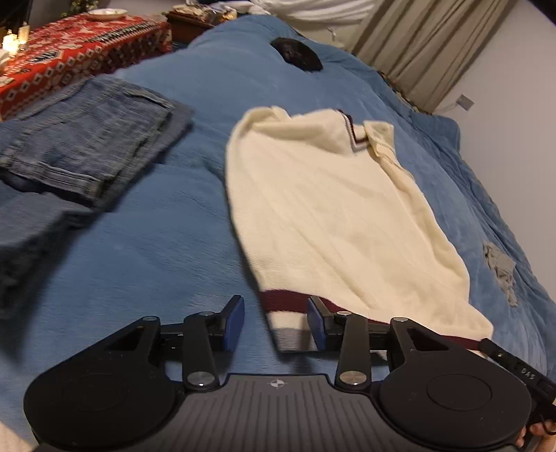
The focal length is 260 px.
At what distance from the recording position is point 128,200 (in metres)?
0.167

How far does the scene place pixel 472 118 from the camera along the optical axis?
4.090ft

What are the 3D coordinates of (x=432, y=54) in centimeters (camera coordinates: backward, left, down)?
(-129.2, -113.2, -139.9)

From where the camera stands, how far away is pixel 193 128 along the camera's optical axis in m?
0.281

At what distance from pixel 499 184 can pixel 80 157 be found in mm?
1659

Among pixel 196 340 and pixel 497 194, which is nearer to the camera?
pixel 196 340

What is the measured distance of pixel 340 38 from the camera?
1369 mm

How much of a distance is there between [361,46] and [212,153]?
70.92 inches

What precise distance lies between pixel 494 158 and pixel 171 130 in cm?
166.2

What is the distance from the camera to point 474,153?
1.221 meters

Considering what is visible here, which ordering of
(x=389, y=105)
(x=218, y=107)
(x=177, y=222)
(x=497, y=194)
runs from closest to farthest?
(x=177, y=222) → (x=218, y=107) → (x=497, y=194) → (x=389, y=105)

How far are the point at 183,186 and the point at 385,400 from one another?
0.695 feet

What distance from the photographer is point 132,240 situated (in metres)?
0.140

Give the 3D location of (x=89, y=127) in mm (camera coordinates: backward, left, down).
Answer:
(-162, 163, -99)

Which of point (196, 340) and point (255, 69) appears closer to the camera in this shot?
point (196, 340)

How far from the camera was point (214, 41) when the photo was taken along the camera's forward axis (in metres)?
0.743

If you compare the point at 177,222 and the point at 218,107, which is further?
the point at 218,107

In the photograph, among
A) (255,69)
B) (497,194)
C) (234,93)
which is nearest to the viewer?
(234,93)

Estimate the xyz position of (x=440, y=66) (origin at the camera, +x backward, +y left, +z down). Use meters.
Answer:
(-1.332, -1.213, -1.324)

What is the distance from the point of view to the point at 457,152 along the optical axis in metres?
1.242

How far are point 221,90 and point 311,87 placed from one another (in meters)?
0.410

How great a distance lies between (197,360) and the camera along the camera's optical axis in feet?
0.231
